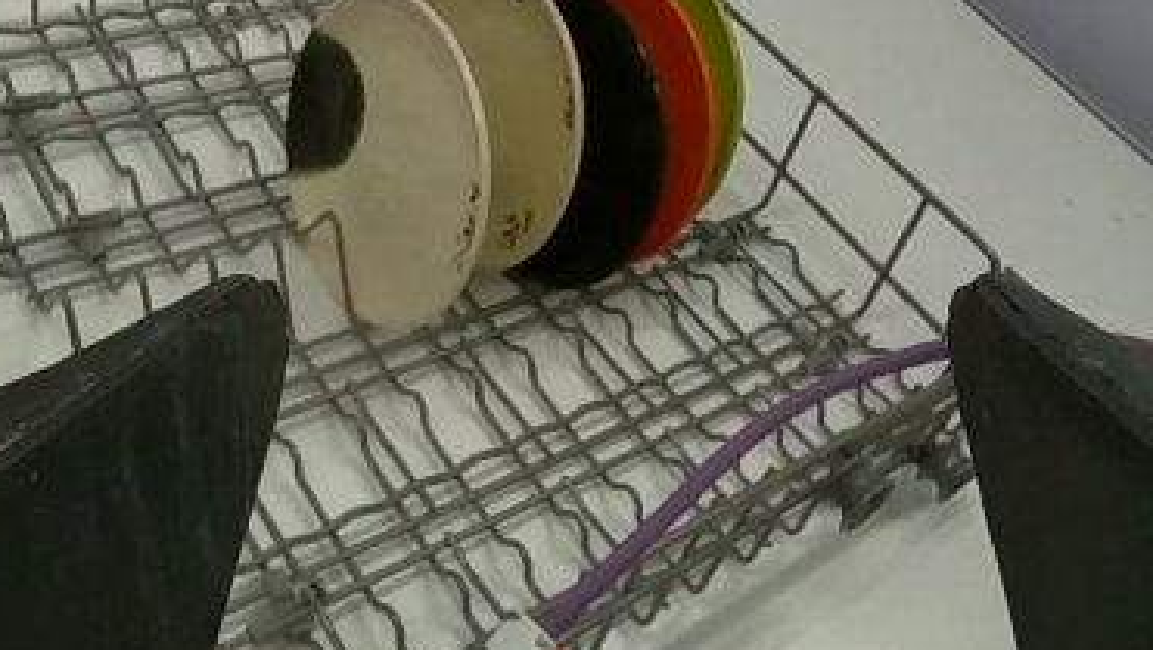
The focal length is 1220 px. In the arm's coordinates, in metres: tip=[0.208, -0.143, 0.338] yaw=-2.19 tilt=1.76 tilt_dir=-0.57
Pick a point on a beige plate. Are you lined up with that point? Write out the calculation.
Beige plate: at (492, 4)
Spot straight below the gripper: below the picture
Offset right in the picture ≈ -0.016 m
Offset up in the picture ≈ 0.377 m
Picture right, in the arm's axes = (cos(yaw), sin(yaw)) = (cos(-2.19), sin(-2.19)) = (-0.580, -0.814)
Picture up, in the arm's axes = (-sin(yaw), cos(yaw)) = (0.814, -0.580)
Move = offset right × picture right + offset up × picture up = -0.016 × (-0.580, -0.814) + 0.377 × (0.814, -0.580) = (0.316, -0.206) m
Goal = tip + move = (0.208, -0.143) + (0.316, -0.206) = (0.524, -0.349) m
Distance to move = √(0.316² + (-0.206)²) = 0.377 m
Lined up (within 0.02 m)? 0.377 ≥ 0.02, so no
